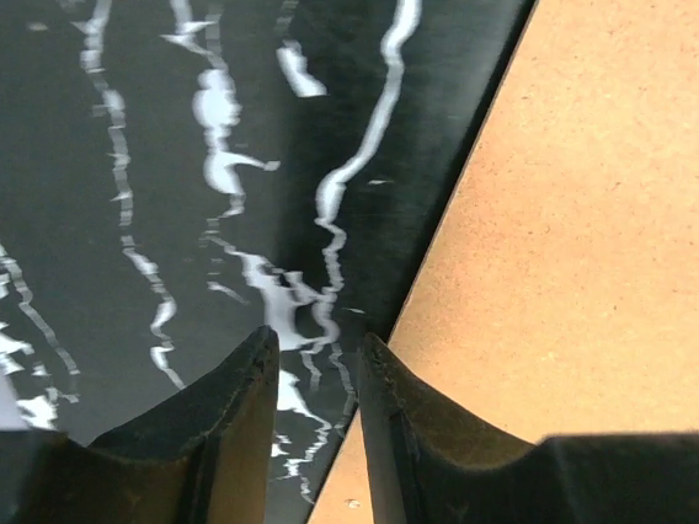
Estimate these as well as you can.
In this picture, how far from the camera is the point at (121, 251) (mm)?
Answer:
Seen from the camera, the point at (121, 251) lies at a depth of 139 millimeters.
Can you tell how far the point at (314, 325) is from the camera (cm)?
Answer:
The camera is separated from the point at (314, 325) by 14.8 centimeters.
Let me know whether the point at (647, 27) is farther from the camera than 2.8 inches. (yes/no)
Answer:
yes
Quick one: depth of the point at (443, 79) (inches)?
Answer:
The range from the camera to the point at (443, 79) is 4.1 inches.
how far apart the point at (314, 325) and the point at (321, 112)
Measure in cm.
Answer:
distance from the point at (314, 325) to the point at (321, 112) is roughly 6.1 centimeters
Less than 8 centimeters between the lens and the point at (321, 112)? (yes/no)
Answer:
no
